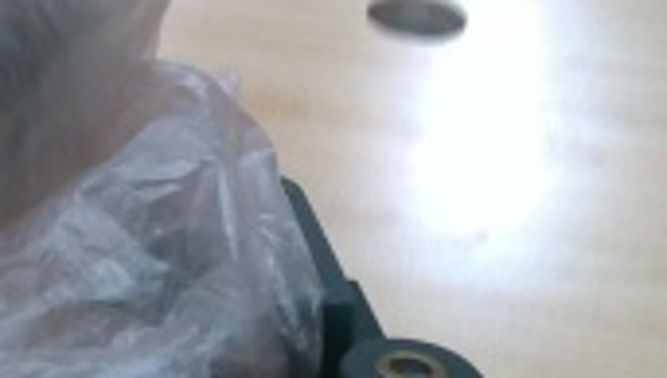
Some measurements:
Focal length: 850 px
Tell me how far into the scene the plastic bag at (95, 282) sits, measured from the camera. Give it in m.
=> Somewhere near 0.079 m.
Please tell me the depth of the point at (212, 60) as seen from the camera. Give it in m.
=> Roughly 0.403 m from the viewpoint.
Estimate the camera's range to the point at (122, 290). Give it in m.
=> 0.079 m or so.
Which one is more in the foreground, the point at (645, 196) or the point at (267, 321)?
=> The point at (267, 321) is closer.
What's the depth of the point at (606, 329) in this frame, in m?
=> I'd say 0.302 m.
Would you say the point at (477, 270) lies more than 0.2 m from where the camera is?
=> yes
What's the depth of the point at (255, 259) in this frame, in m?
=> Depth: 0.085 m.
